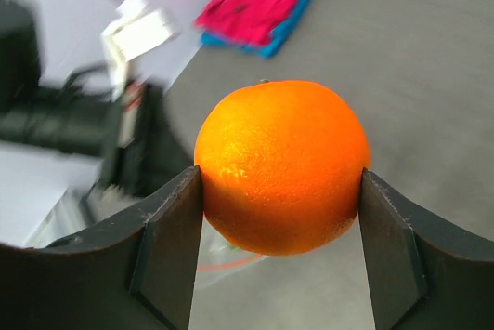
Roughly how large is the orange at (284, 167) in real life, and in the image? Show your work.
Real size: about 6.7 cm
Endpoints: (267, 82), (301, 253)
Size in the image = sqrt((301 - 267)^2 + (253 - 82)^2) = 174 px
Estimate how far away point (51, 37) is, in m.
0.65
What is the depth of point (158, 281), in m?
0.09
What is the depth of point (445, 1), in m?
0.51
